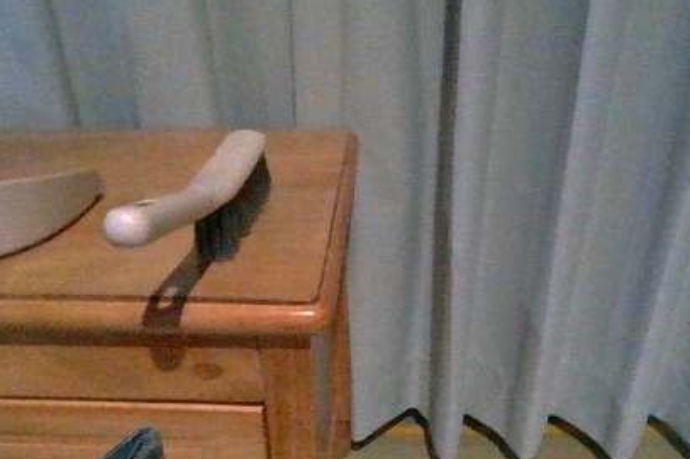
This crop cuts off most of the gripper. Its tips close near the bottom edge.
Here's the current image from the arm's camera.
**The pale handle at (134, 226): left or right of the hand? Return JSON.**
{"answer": "left"}

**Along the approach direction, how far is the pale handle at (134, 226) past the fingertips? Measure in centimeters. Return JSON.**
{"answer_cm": 24.8}

